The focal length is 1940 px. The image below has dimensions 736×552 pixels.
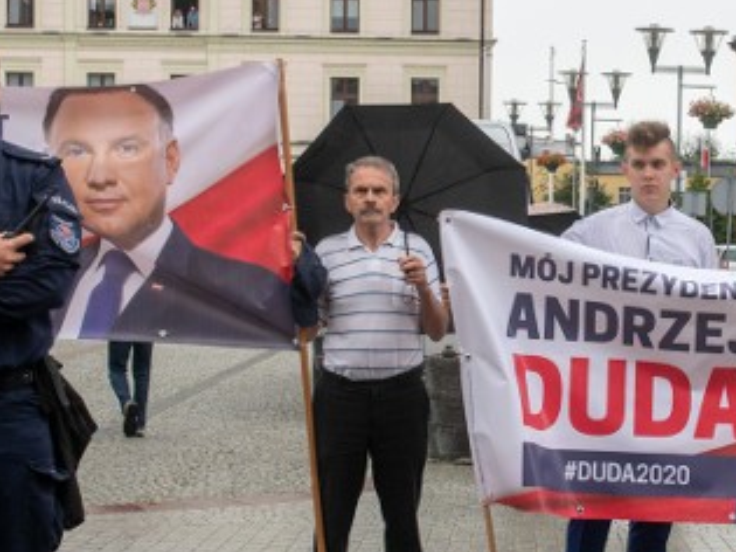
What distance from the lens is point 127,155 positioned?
7.87 m

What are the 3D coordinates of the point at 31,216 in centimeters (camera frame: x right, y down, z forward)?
(-87, -15, 514)

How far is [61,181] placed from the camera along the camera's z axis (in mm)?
5319

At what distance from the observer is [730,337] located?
23.9 feet

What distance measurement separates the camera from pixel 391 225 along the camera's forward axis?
25.3ft

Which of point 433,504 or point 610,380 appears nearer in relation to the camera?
point 610,380

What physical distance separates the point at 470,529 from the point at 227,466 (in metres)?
3.53

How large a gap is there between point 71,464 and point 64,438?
0.08 m

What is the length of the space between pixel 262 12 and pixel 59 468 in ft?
222

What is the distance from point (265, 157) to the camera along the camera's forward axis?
7.67 m

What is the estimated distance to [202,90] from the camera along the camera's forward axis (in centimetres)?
777

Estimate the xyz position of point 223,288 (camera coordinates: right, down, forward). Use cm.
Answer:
(-57, 5, 773)

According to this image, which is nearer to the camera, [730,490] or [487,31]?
[730,490]

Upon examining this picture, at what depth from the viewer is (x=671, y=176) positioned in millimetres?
7617

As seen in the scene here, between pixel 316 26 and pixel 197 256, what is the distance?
65.1 m

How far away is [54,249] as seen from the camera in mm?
5138

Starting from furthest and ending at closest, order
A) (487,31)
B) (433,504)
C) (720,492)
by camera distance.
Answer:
(487,31), (433,504), (720,492)

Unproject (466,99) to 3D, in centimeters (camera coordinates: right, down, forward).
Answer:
(359, -643, 7090)

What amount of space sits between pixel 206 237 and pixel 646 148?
5.78 feet

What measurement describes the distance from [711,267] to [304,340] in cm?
162

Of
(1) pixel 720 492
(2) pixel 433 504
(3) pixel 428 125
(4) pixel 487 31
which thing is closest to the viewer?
(1) pixel 720 492

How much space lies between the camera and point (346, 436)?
25.0 feet
